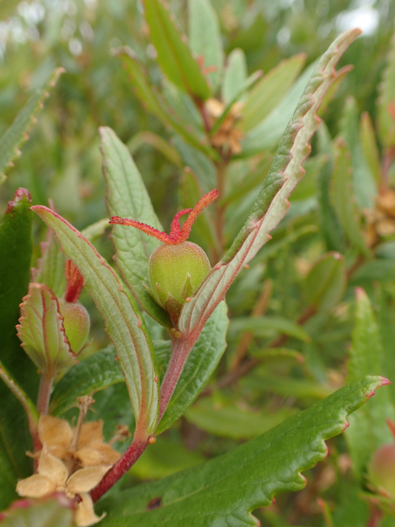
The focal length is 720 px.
the green fruit capsule near x=177, y=274 depth value:
9.2 centimeters
longest side of the pale underside of leaf near x=113, y=317:
3.1 centimeters
dist the green fruit capsule near x=177, y=274 to the pale underside of leaf near x=113, y=317:
1.0 centimeters
